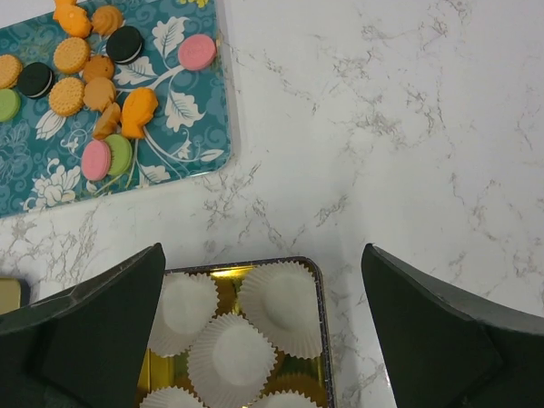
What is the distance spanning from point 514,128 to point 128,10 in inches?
17.73

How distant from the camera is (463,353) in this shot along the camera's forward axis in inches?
2.95

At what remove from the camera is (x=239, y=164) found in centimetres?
36.3

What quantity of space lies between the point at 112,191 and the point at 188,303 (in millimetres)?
161

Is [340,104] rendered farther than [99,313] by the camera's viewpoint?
Yes

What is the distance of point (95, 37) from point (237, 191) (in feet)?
0.93

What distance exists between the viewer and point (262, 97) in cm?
37.6

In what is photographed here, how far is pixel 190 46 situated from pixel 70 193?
8.38 inches

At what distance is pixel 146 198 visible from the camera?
376 millimetres

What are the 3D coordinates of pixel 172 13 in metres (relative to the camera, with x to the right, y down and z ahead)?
(-0.121, -0.230, 0.425)

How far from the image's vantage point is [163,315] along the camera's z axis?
0.31 metres

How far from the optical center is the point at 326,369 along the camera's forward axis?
259mm

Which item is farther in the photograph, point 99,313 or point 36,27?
point 36,27

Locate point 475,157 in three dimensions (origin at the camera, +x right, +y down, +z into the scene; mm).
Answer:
(181, -41, 318)

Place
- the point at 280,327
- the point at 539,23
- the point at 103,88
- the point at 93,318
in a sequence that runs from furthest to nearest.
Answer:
1. the point at 103,88
2. the point at 539,23
3. the point at 280,327
4. the point at 93,318

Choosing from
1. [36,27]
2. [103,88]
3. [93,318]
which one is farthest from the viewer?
[36,27]

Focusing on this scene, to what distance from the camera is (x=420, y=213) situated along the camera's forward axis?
317 millimetres

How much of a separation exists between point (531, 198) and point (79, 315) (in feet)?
1.13

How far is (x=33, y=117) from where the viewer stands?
1.411 ft

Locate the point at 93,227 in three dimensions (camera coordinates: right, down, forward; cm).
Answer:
(-19.4, 2.6, 38.1)

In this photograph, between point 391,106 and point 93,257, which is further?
point 93,257

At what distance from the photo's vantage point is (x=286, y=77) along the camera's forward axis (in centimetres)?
37.6

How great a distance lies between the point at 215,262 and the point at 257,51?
232mm
